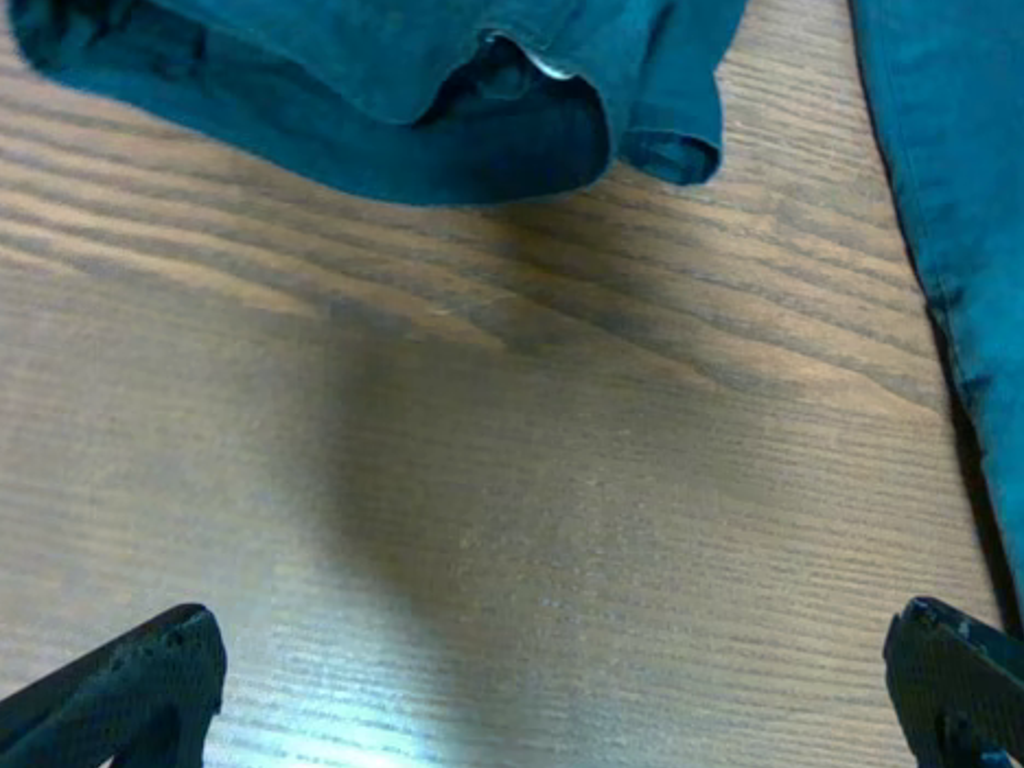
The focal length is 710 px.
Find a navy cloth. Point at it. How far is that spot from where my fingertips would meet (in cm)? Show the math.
Where the fingertips would meet: pixel (550, 639), depth ≈ 9.5 cm
Navy cloth: pixel (384, 90), depth ≈ 22.2 cm
Forward = object depth − fingertip depth = 22.2 − 9.5 = 12.7 cm
Right of the fingertips ≈ -5.3 cm
Down from the fingertips ≈ -12.7 cm
Straight-line distance = √(forward² + right² + down²) = √(12.7² + (-5.3)² + (-12.7)²) = 18.7 cm
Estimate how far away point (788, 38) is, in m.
0.287
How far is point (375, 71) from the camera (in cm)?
22.3
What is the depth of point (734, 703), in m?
0.222
